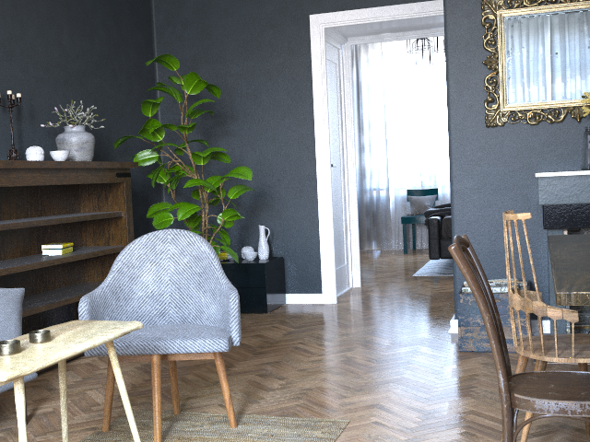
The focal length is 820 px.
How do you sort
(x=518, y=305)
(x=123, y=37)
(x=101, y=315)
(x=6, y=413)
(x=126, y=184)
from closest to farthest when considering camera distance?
1. (x=518, y=305)
2. (x=101, y=315)
3. (x=6, y=413)
4. (x=126, y=184)
5. (x=123, y=37)

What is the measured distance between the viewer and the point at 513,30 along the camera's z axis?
4911 millimetres

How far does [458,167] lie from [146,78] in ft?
9.38

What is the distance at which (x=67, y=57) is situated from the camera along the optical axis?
5.53 metres

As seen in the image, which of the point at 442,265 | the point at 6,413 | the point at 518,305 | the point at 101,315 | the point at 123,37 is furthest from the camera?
the point at 442,265

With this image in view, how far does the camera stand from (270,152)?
6599mm

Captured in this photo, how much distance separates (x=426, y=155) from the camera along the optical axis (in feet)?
35.3

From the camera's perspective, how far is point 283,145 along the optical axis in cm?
657

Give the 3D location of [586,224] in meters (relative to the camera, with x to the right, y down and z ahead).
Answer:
(1.52, 0.02, 4.33)

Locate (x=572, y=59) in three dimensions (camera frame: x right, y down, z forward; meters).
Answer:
(1.62, -0.94, 4.83)

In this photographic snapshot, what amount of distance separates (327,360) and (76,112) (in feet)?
8.34

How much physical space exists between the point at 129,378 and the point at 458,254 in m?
2.56

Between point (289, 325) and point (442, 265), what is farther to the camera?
point (442, 265)

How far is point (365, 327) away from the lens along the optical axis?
5.42 meters

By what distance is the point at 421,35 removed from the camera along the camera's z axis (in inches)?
280

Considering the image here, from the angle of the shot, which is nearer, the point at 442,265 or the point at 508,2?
the point at 508,2

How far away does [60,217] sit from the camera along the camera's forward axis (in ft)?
15.5

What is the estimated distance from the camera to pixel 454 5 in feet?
16.5

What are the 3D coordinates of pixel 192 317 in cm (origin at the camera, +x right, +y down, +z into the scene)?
(-44, 41, 348)

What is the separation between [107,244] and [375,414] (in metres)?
2.71

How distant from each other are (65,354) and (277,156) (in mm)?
4425

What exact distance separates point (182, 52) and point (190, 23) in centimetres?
25

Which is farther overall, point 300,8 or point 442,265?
point 442,265
